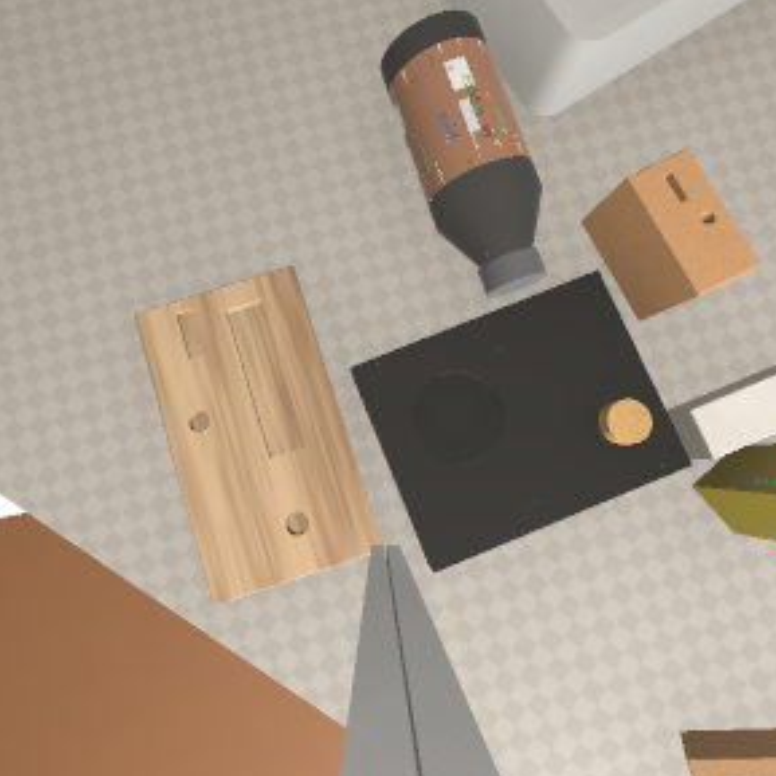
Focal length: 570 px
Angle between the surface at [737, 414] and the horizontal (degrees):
0
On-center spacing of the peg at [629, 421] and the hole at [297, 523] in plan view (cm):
16.3
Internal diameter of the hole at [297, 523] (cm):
1.1
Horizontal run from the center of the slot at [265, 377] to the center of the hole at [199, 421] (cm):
3.9
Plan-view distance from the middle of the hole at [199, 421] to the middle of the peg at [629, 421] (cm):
20.5
